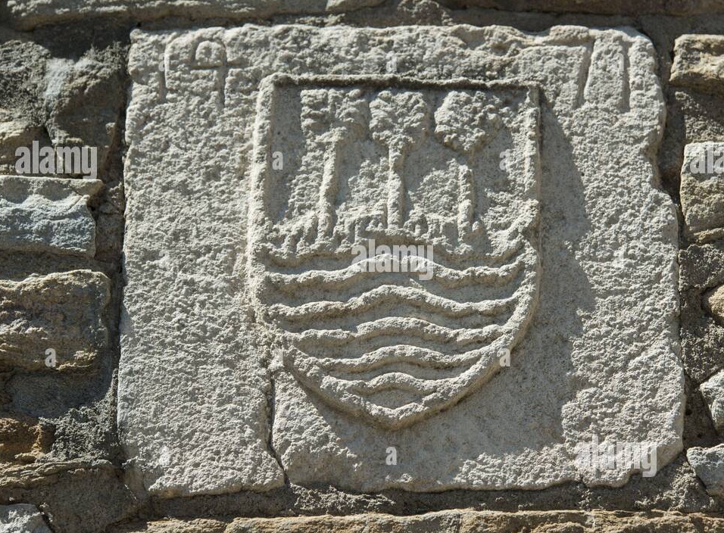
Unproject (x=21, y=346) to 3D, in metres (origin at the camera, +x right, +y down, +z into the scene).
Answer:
(-0.71, 0.17, 2.21)

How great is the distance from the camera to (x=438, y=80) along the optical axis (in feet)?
7.64

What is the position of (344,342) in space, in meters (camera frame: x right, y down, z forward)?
(-0.04, 0.16, 2.15)

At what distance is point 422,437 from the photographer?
2135mm

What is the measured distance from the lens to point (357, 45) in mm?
2361

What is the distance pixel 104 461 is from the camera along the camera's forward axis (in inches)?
84.2

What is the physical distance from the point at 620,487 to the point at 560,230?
0.56m

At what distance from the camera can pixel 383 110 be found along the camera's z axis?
2.29 m

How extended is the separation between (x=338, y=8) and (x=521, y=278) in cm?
76

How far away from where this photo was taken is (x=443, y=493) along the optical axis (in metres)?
2.12

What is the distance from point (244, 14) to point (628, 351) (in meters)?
1.15

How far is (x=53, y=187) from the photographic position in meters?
2.31

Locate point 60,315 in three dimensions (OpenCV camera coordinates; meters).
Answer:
(-0.64, 0.10, 2.22)

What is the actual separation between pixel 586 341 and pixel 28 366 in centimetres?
117

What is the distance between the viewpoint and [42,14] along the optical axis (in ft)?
8.02

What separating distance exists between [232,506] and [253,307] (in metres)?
0.41

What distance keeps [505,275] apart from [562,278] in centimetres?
13

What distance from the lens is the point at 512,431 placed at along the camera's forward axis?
2136 mm
